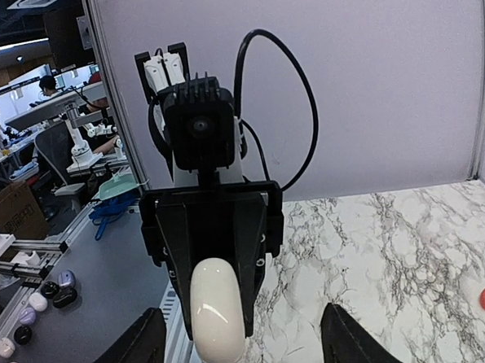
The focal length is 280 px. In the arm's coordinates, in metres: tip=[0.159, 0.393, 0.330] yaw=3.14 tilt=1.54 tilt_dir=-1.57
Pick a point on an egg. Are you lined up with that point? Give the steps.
Egg: pixel (218, 313)
Spot straight below the gripper: (251, 347)
Error right in the picture ~ -0.013 m
Error up in the picture ~ 0.013 m
Picture right, in the arm's axes = (cos(yaw), sin(yaw)) = (cos(3.14), sin(3.14)) = (-1.000, 0.002)
Picture up, in the arm's axes = (-sin(yaw), cos(yaw)) = (-0.002, -1.000)
Move = error right * picture right + error up * picture up = -0.013 * (-1.000, 0.002) + 0.013 * (-0.002, -1.000) = (0.013, -0.013) m
Target = tip + move = (0.159, 0.393) + (0.013, -0.013) = (0.172, 0.380) m
Distance to move = sqrt(0.013**2 + (-0.013)**2) = 0.018 m
Lined up (within 0.02 m)? 0.018 < 0.02, so yes
